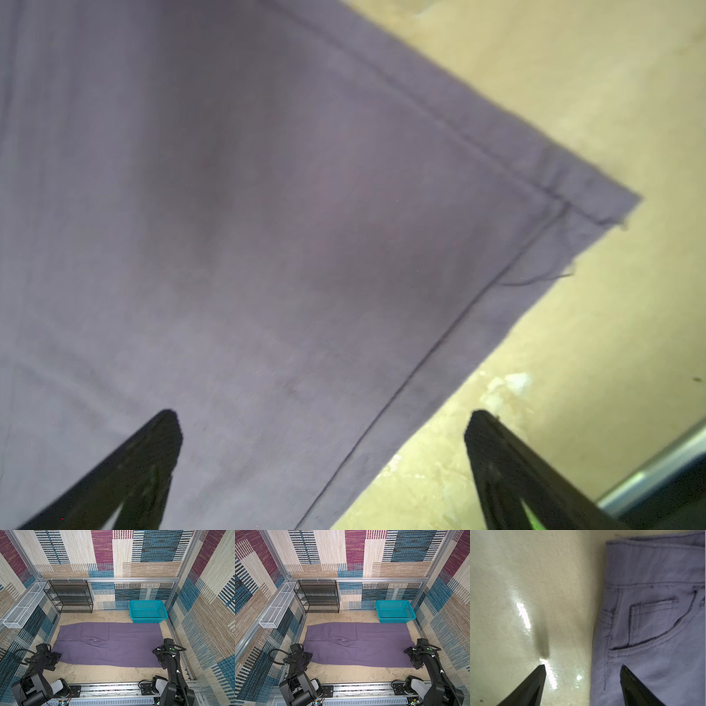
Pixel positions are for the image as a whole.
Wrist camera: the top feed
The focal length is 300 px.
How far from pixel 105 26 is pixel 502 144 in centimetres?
16.5

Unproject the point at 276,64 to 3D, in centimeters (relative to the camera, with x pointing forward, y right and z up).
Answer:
(11.1, -3.0, 7.1)

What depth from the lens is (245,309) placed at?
148 mm

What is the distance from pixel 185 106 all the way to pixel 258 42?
3.9 cm

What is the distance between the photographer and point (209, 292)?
0.478 feet

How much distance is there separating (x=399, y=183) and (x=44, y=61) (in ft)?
0.54

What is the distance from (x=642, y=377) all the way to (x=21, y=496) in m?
0.42

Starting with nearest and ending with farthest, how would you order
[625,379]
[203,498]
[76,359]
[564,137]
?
[564,137]
[625,379]
[76,359]
[203,498]

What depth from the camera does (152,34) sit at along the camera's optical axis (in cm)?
11.1

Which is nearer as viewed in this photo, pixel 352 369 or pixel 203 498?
pixel 352 369

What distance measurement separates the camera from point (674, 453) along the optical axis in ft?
0.51

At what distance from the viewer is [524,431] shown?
15.6 centimetres

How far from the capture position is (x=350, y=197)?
12.8 centimetres

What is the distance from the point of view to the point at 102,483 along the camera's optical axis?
0.06 meters

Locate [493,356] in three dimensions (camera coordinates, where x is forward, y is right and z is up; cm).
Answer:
(14.6, 6.4, -4.0)

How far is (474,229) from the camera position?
0.425 ft

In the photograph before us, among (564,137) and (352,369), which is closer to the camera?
(564,137)
